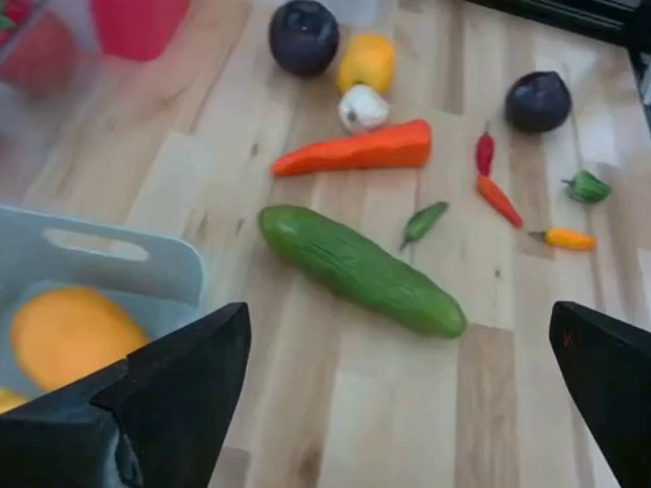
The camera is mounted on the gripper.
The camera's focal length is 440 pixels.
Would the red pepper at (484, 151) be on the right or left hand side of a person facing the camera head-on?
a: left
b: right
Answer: a
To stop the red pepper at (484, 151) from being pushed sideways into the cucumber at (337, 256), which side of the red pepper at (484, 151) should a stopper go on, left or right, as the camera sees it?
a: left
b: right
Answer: a
